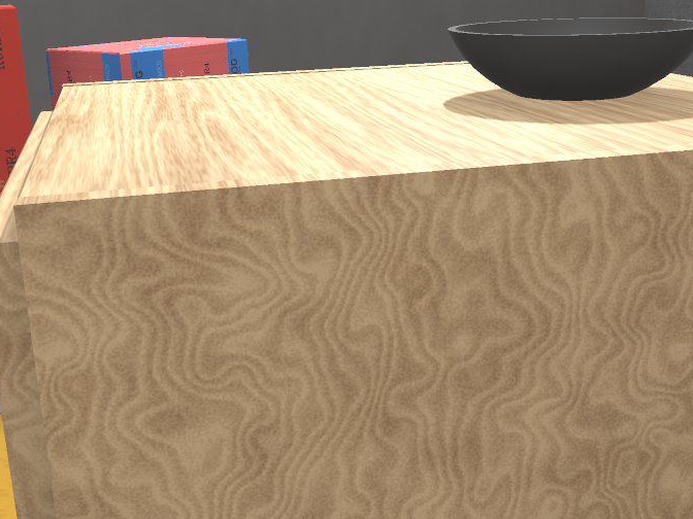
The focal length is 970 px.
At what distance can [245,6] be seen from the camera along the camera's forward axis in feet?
2.979

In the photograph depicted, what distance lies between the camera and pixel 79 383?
245 mm

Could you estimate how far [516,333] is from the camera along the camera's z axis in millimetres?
270

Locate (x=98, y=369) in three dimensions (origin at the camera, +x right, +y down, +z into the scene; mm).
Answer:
(-62, 28, 245)

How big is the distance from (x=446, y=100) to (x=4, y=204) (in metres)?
0.177

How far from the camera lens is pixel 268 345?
0.834 ft

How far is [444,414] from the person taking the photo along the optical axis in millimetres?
272

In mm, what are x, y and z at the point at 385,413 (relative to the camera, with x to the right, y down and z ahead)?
(11, 42, 268)

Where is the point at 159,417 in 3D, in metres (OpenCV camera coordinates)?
(-0.048, 0.041, 0.253)

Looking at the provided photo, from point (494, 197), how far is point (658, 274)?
0.185ft

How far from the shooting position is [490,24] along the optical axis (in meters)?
0.420

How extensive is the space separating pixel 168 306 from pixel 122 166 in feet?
0.168

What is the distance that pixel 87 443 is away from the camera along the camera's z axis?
0.821 ft

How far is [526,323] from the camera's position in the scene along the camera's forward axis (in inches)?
10.63

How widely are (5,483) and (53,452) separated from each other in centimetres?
17.8

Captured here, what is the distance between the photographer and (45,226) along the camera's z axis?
0.233 metres

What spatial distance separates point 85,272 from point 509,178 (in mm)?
111
